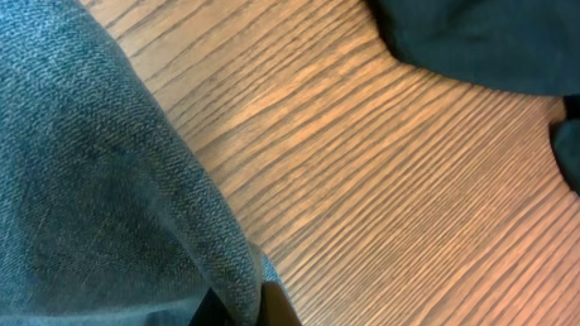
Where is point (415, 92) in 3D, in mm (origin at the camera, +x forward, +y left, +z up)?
(256, -74, 42)

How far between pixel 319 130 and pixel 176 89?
8.1 centimetres

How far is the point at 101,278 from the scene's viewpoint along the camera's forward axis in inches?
4.00

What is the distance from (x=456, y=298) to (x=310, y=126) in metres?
0.150

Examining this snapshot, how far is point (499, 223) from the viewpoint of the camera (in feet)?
0.946

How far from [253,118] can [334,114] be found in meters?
0.048

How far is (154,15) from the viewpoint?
19.1 cm

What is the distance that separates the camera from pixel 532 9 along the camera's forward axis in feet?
0.847

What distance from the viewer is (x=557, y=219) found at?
31.2 cm

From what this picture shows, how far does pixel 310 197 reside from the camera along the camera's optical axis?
22.9cm

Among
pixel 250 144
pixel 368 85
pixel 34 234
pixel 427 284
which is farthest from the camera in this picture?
pixel 427 284

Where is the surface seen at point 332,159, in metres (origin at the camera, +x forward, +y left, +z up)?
(0.234, -0.023, 0.002)

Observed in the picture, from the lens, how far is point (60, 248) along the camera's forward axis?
96 mm

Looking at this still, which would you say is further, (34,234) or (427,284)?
(427,284)

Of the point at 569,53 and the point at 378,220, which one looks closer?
the point at 378,220

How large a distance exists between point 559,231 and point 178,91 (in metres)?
0.283

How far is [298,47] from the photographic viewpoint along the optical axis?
0.223 m

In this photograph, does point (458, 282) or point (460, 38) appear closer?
point (460, 38)

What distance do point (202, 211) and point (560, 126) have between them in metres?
0.312

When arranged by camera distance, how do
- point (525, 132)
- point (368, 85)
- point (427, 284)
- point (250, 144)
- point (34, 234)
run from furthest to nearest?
point (525, 132)
point (427, 284)
point (368, 85)
point (250, 144)
point (34, 234)

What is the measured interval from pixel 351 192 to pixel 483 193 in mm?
99

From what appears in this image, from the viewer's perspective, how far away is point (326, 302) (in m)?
0.236

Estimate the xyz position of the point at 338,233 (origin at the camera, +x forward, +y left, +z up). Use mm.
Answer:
(237, -26, -39)
